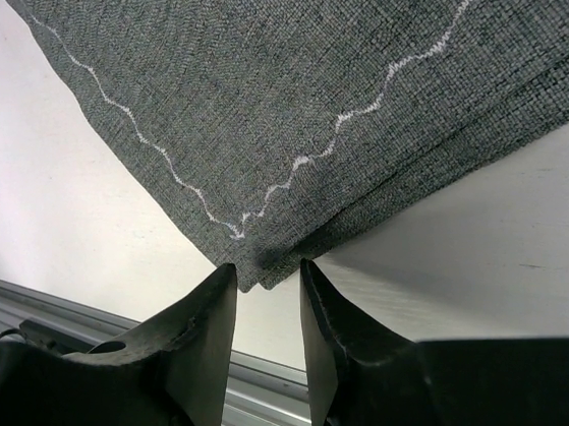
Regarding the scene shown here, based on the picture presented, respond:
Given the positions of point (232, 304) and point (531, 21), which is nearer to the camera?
point (531, 21)

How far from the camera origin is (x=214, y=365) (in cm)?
10.0

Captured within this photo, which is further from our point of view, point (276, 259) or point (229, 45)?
point (276, 259)

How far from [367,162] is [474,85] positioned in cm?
3.5

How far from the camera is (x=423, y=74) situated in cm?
10.1

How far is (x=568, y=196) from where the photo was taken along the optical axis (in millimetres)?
100

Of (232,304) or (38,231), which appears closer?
(232,304)

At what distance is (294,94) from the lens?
0.407 ft

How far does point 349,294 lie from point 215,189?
0.222ft

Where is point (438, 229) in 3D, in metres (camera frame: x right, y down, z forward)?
(0.047, 0.005, 0.122)

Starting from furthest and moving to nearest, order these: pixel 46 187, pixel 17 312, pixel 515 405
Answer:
1. pixel 17 312
2. pixel 46 187
3. pixel 515 405

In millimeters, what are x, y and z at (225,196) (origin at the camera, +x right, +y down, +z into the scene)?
(-24, -6, 161)

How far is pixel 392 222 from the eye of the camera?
13.0 centimetres

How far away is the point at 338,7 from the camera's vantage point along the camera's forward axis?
104 millimetres

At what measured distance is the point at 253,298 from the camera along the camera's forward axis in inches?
7.59

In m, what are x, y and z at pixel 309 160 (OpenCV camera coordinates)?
(0.008, -0.017, 0.130)

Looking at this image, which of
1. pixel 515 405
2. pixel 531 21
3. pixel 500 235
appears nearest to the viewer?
pixel 515 405

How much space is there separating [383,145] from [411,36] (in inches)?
1.15

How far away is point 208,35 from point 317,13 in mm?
40

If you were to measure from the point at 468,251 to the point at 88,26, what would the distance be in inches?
6.42

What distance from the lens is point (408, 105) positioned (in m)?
0.11

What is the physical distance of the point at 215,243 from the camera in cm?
17.8
